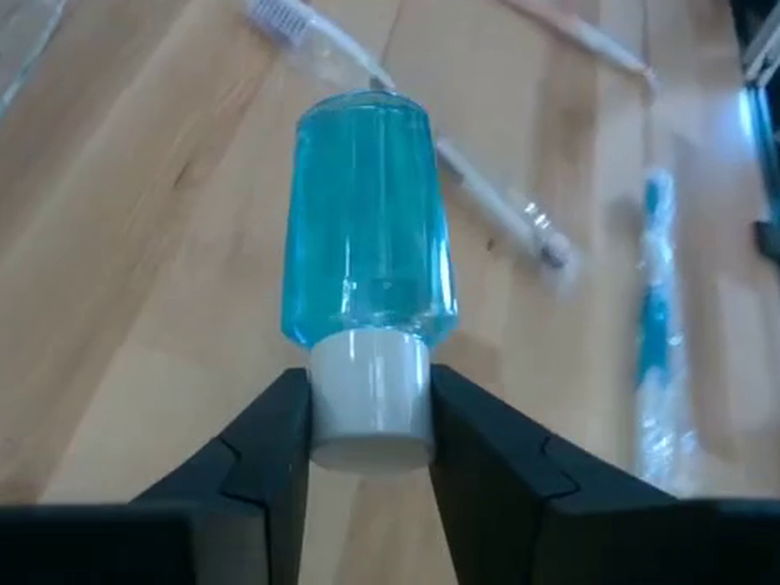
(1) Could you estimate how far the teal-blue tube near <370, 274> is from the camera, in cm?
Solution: Around 10.4 centimeters.
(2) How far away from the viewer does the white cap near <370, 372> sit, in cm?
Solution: The depth is 9.1 centimeters.
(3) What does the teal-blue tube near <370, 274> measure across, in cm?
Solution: Around 3.4 centimeters across.
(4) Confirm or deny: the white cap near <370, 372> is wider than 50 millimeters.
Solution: Nope
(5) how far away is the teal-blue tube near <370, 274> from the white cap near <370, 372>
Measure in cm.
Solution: Around 2.1 centimeters, point to point.
